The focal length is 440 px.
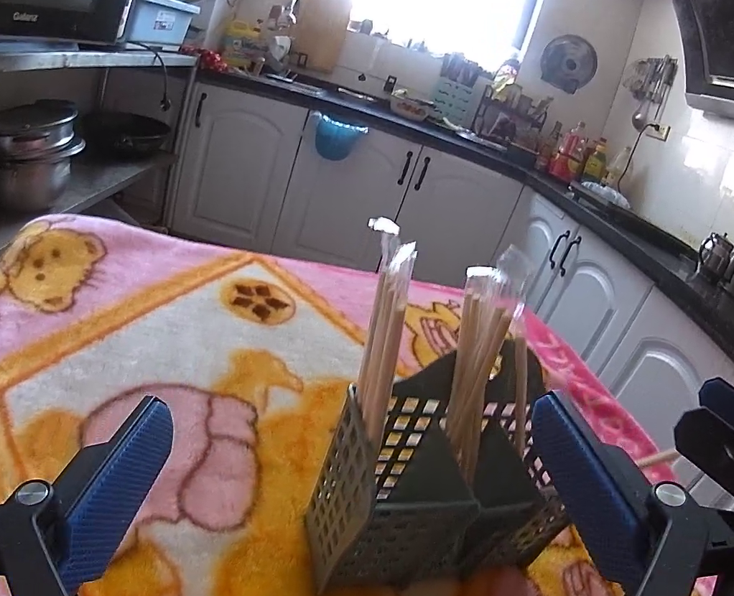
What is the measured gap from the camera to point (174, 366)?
1.184ft

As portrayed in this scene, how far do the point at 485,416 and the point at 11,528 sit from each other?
0.897 feet

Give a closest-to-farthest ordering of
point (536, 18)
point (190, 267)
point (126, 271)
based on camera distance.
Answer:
point (126, 271) → point (190, 267) → point (536, 18)

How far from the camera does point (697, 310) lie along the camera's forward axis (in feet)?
2.15

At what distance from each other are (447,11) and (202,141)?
4.327 ft

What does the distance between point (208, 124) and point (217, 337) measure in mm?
1236

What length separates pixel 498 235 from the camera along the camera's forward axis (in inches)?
63.39

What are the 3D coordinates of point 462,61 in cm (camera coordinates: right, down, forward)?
(45.1, -108.3, 180.4)

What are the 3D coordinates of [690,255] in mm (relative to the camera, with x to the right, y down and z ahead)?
(1048, -127, 1148)

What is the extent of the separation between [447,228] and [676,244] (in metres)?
0.82

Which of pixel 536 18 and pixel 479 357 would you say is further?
pixel 536 18

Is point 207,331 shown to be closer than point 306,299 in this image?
Yes

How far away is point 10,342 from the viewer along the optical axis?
0.29 m

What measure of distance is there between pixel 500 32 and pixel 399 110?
74.6 cm

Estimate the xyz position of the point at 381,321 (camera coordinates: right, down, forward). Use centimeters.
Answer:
(0.6, 1.0, 20.1)

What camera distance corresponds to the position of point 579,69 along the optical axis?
5.772ft

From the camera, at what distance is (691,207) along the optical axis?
128.5cm

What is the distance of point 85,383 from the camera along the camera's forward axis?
0.990ft

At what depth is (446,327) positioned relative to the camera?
0.60m

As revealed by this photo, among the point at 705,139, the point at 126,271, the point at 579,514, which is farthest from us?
the point at 705,139

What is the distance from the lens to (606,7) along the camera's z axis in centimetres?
163.2

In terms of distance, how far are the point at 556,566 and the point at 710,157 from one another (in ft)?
5.28
